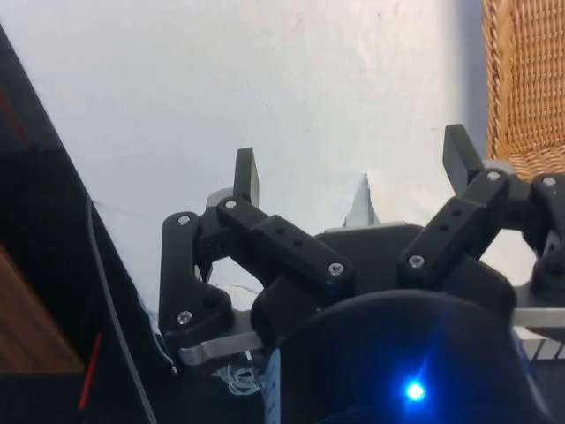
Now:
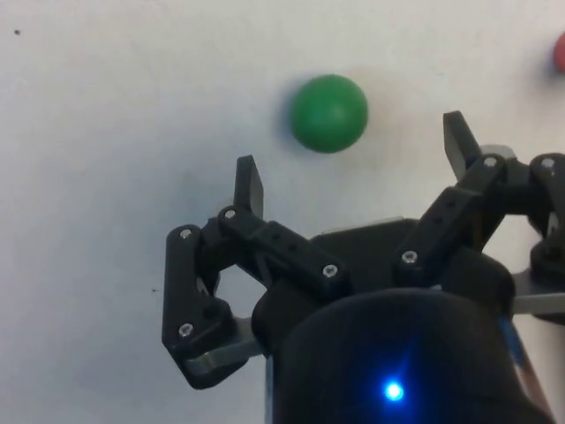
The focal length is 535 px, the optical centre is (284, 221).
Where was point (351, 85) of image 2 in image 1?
out of view
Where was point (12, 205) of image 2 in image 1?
out of view
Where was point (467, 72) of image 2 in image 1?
out of view
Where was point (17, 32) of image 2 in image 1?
out of view
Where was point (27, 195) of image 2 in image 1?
out of view
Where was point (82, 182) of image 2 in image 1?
out of view
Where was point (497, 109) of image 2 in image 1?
out of view
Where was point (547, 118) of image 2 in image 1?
out of view
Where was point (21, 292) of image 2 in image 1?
out of view
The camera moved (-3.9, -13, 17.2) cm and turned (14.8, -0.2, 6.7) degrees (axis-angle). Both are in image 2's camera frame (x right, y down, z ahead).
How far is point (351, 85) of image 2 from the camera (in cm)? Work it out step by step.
Match in image 1: out of view, so can't triangulate
Depth ≈ 28.7 cm
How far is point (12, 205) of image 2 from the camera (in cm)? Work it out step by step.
Match in image 1: out of view, so can't triangulate
Depth ≈ 34.5 cm
